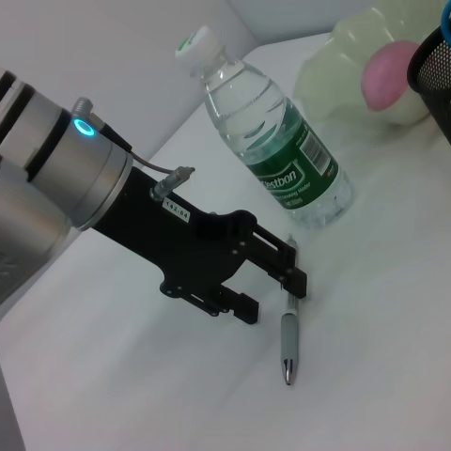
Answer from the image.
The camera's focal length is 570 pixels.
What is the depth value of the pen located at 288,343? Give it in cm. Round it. 39 centimeters
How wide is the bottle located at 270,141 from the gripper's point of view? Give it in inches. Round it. 2 inches
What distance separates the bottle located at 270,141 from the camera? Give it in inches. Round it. 17 inches
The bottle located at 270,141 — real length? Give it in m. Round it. 0.18 meters
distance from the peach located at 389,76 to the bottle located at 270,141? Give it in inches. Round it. 5 inches
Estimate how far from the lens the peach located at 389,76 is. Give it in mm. 461 millimeters
